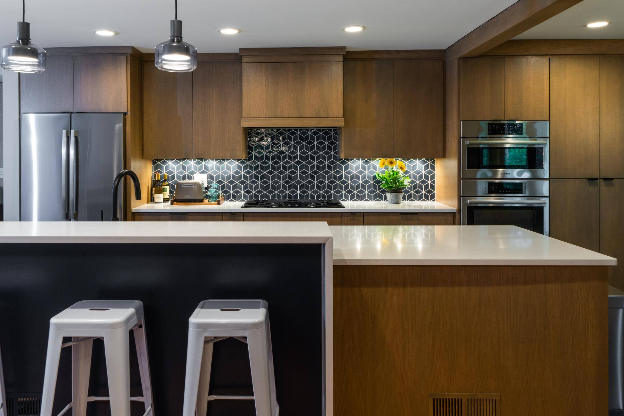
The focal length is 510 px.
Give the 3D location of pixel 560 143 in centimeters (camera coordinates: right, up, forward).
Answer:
(206, 53, 427)

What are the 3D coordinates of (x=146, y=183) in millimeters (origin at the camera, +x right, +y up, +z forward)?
(-1554, 232, 4779)

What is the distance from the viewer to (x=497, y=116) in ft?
14.0

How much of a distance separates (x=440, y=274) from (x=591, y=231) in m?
2.85

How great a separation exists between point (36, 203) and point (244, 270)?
2.96 meters

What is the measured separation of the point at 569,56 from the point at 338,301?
338 centimetres

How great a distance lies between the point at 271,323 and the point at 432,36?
114 inches

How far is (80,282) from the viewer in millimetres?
2116

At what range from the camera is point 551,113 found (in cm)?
426

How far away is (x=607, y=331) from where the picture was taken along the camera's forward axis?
6.76 ft

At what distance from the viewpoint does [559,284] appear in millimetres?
2063

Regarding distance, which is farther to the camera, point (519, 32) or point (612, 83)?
point (612, 83)

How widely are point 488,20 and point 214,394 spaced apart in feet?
10.1

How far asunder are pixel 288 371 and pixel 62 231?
3.48 feet

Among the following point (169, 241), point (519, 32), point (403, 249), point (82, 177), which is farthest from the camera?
point (82, 177)

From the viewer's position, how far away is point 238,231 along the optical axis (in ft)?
6.49

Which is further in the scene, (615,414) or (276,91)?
(276,91)

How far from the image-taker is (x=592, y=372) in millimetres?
2074

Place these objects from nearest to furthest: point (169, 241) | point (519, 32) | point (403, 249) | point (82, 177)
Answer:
point (169, 241) → point (403, 249) → point (519, 32) → point (82, 177)

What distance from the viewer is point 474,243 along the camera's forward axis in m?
2.40

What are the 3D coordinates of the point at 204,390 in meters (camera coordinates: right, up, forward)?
(-0.40, -0.69, 1.92)

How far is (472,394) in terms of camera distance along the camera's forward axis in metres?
2.09

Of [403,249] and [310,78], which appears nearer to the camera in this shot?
[403,249]
